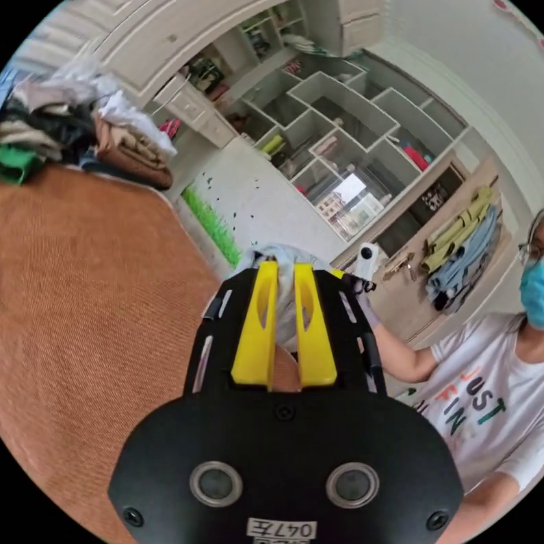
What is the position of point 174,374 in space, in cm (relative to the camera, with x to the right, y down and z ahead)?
(-23.7, 24.7, 39.6)

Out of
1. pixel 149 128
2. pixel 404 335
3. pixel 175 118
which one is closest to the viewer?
pixel 149 128

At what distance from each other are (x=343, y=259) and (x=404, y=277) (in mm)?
711

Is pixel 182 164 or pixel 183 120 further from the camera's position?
pixel 182 164

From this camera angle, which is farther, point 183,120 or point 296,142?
point 296,142

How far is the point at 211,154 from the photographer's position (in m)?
2.22

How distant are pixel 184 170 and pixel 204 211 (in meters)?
0.76

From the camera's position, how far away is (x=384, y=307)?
1.67m

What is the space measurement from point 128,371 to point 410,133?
335.0 centimetres

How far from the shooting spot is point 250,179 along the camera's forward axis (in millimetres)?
2104

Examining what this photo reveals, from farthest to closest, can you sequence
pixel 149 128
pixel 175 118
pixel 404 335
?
pixel 404 335
pixel 175 118
pixel 149 128

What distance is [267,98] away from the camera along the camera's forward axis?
2324 millimetres

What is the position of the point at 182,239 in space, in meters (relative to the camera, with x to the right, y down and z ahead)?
(-0.413, -0.146, 0.822)

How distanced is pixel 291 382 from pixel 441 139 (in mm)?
2950

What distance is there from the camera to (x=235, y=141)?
212.3 centimetres

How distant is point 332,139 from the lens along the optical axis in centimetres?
182.6

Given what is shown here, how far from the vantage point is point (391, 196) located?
1.76 m

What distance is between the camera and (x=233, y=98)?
2001mm

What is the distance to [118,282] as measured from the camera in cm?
43.4

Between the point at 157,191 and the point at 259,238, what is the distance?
1337 millimetres

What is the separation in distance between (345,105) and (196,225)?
270.3 cm

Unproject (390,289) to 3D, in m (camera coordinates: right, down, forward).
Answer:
(1.090, 0.175, 1.562)

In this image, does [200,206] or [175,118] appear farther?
[200,206]
